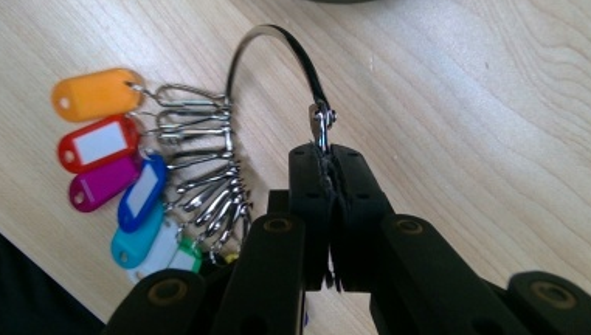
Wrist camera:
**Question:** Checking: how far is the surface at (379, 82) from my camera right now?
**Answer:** It's roughly 167mm from the lens.

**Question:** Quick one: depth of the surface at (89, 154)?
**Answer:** Around 168mm.

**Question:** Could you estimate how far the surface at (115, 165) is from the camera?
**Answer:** I'd estimate 169mm.

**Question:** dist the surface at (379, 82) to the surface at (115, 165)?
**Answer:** Estimated: 138mm.

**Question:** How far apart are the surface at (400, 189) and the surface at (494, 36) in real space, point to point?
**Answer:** Somewhere around 88mm.

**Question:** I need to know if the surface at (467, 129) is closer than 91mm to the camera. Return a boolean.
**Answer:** False

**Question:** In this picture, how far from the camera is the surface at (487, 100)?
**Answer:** Close to 169mm.

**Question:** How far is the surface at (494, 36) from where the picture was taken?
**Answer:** Somewhere near 161mm.

